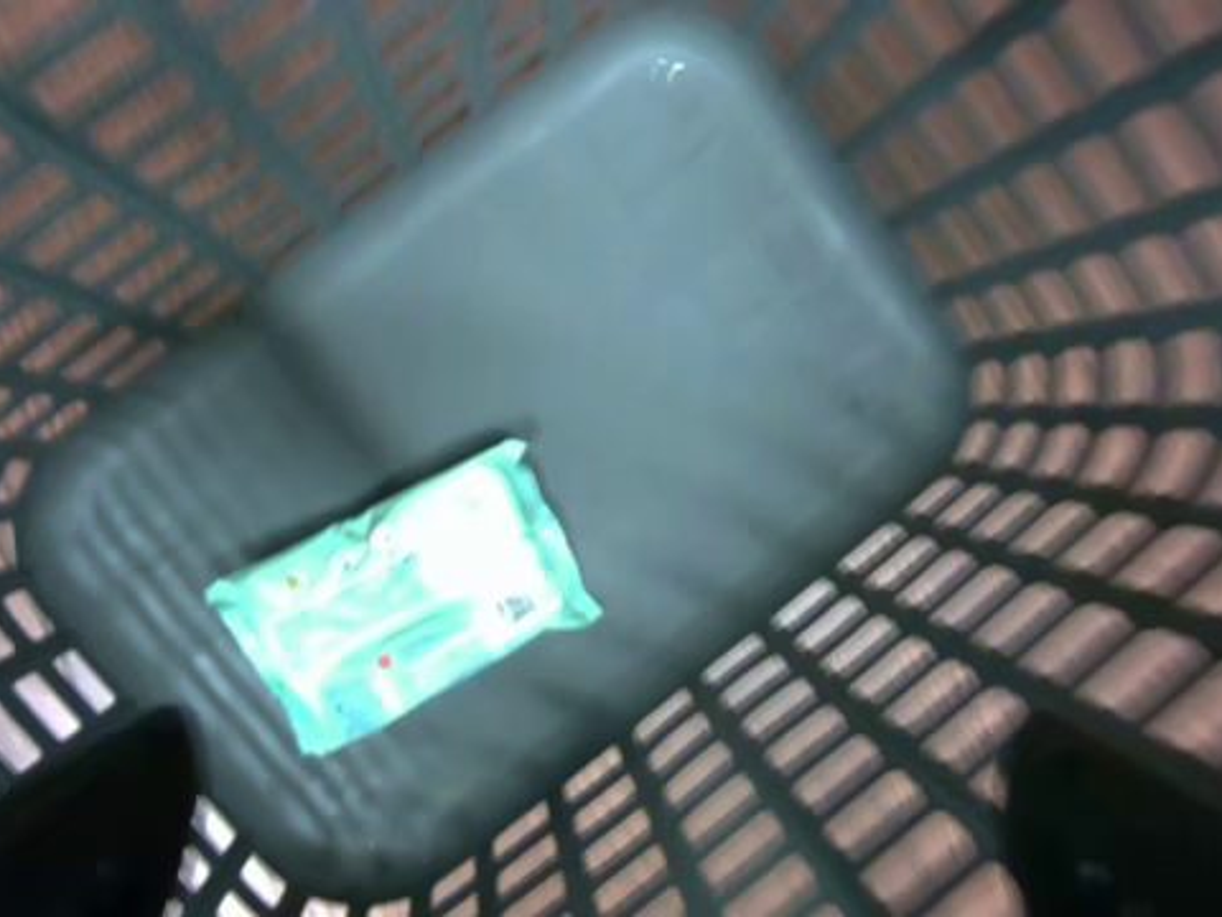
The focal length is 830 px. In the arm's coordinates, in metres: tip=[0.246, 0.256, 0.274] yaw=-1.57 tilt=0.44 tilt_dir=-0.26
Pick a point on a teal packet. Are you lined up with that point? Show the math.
Teal packet: pixel (436, 582)
Spot straight below the gripper: (512, 527)
Error right in the picture ≈ -0.030 m
Error up in the picture ≈ -0.021 m
Picture right, in the arm's axes = (cos(yaw), sin(yaw)) = (cos(-1.57), sin(-1.57)) = (0.001, -1.000)
Picture up, in the arm's axes = (-sin(yaw), cos(yaw)) = (1.000, 0.001)
Move = error right * picture right + error up * picture up = -0.030 * (0.001, -1.000) + (-0.021) * (1.000, 0.001) = (-0.021, 0.030) m
New position = tip + move = (0.246, 0.256) + (-0.021, 0.030) = (0.225, 0.286) m
Distance to move = sqrt((-0.021)^2 + 0.030^2) = 0.037 m
Lined up (within 0.02 m)? 0.037 >= 0.02, so no
